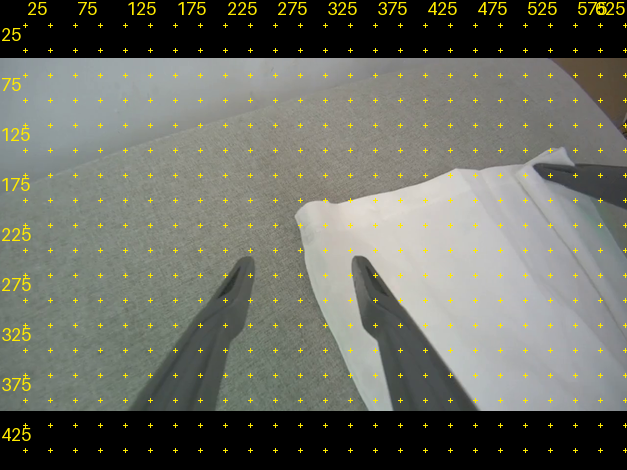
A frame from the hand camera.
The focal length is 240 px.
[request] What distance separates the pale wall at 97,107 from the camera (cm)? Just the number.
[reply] 22.0
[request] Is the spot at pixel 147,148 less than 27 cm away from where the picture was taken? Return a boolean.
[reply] true
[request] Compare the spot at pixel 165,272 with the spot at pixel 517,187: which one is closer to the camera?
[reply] spot at pixel 165,272
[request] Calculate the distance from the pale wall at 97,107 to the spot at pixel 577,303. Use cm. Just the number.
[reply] 45.4
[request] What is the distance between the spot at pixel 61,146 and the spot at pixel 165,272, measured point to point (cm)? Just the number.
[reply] 23.5
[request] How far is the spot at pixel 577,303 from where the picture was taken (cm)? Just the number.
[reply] 18.1
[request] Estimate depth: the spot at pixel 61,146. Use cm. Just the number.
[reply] 23.7
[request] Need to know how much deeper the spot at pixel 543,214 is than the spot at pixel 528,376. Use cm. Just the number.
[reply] 5.6
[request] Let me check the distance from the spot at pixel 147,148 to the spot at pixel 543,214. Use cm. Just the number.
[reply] 32.2
